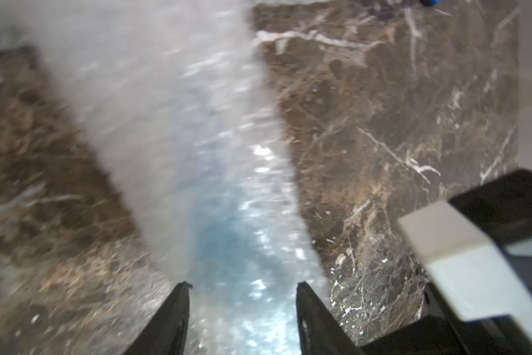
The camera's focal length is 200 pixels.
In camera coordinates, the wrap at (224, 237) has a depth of 0.152 m.
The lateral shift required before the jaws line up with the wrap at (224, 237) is 0.013 m to the left.
